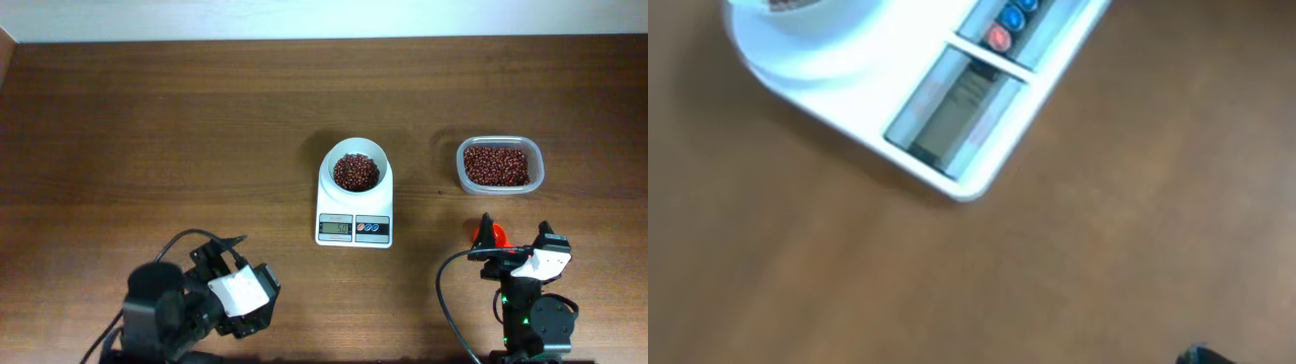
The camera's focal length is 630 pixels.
- range offset the surface at (653, 234) behind the surface at (855, 333) (m): 0.06
- lens-to-scale at (984, 94) distance (m): 0.35
- camera depth of the surface at (1267, 78) (m): 0.33
- the surface at (1075, 213) distance from lens (m): 0.33
- distance the scale at (984, 94) to the surface at (855, 333) (m): 0.15
- depth of the surface at (1160, 92) (m): 0.34
